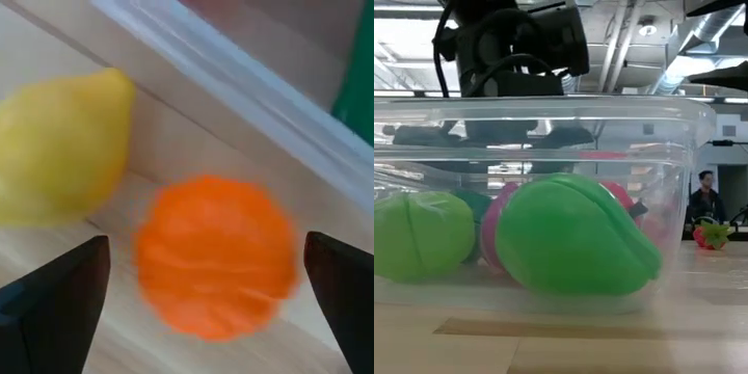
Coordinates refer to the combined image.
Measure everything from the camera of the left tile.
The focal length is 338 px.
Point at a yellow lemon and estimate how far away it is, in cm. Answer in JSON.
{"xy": [51, 145], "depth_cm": 9.1}
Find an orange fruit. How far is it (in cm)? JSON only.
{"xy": [215, 258], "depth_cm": 9.2}
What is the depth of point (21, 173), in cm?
9.3
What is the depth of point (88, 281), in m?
0.09
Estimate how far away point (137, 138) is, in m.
0.13
